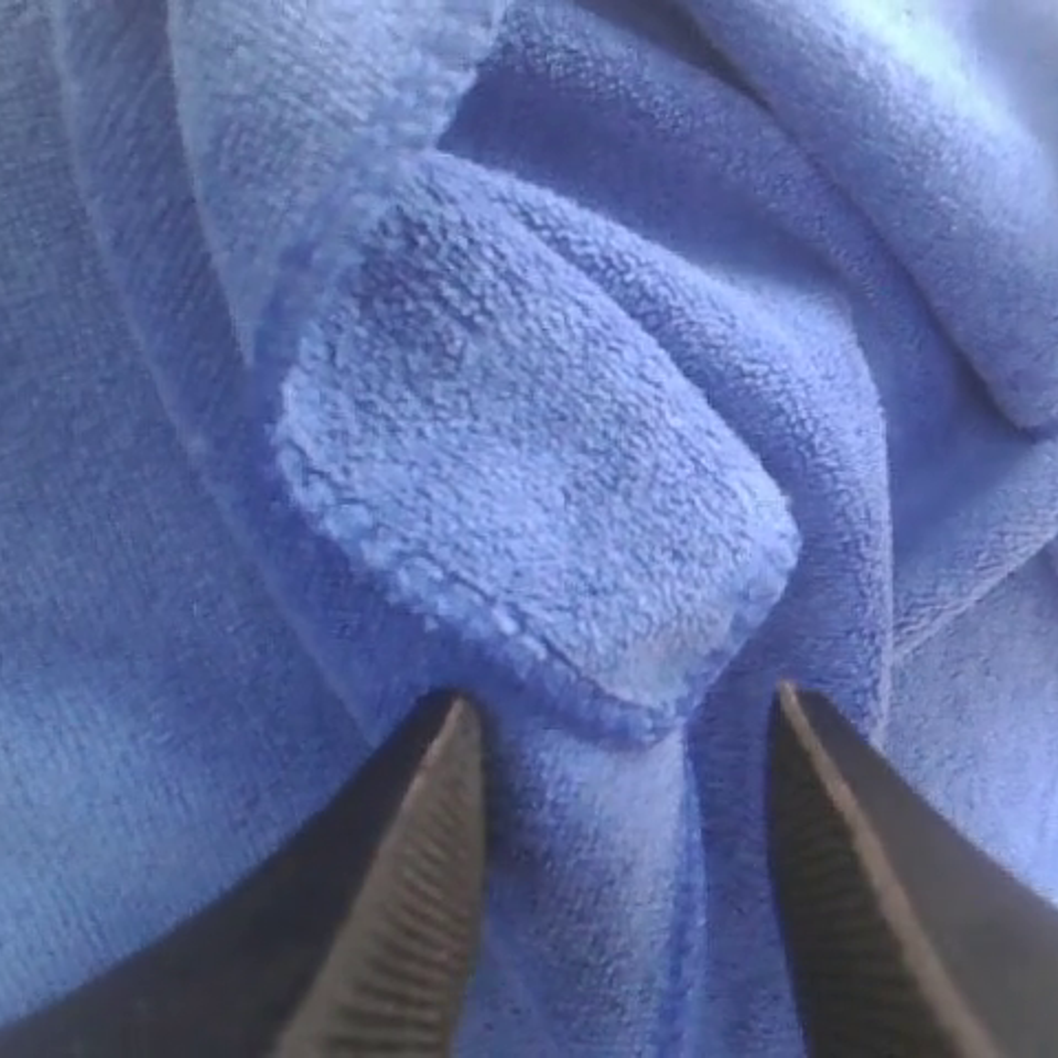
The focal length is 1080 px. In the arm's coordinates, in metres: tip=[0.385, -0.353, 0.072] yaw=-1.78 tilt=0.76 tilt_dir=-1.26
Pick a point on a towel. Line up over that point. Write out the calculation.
Towel: at (600, 364)
Where the gripper would land: (623, 769)
Gap right in the image ≈ -0.001 m
Gap up in the image ≈ 0.045 m
Image right, in the arm's axes = (cos(yaw), sin(yaw)) = (cos(-1.78), sin(-1.78)) = (-0.208, -0.978)
Image up, in the arm's axes = (-sin(yaw), cos(yaw)) = (0.978, -0.208)
Move = gap right × image right + gap up × image up = -0.001 × (-0.208, -0.978) + 0.045 × (0.978, -0.208) = (0.044, -0.008) m
Target = tip + move = (0.385, -0.353) + (0.044, -0.008) = (0.429, -0.361) m
Distance to move = √(0.044² + (-0.008)²) = 0.045 m
Lined up already (within 0.02 m)? 0.045 ≥ 0.02, so no
